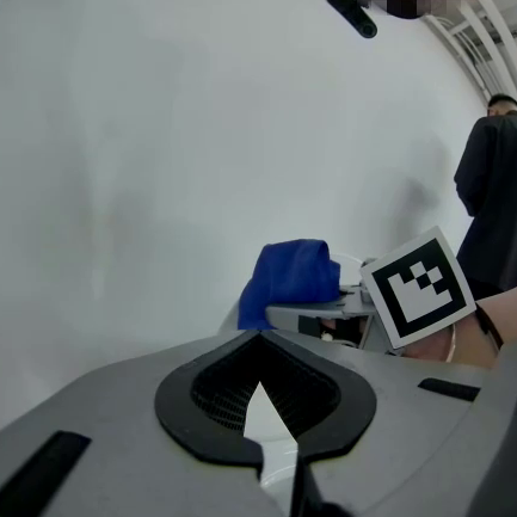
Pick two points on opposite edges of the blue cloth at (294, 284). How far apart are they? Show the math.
Physical span ≈ 10.4 cm
Opposite edges: (247, 284), (338, 284)
Span in the image = 338 - 247 = 91 px
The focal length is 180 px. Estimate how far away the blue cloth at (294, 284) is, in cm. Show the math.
Distance = focal length * physical span / span in the image = 180 * 10.4 / 91 = 20.6 cm
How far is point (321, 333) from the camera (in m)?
0.154
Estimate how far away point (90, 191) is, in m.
0.432
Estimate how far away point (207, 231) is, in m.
0.526
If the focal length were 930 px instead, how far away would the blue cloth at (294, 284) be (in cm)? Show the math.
Distance = focal length * physical span / span in the image = 930 * 10.4 / 91 = 106.3 cm
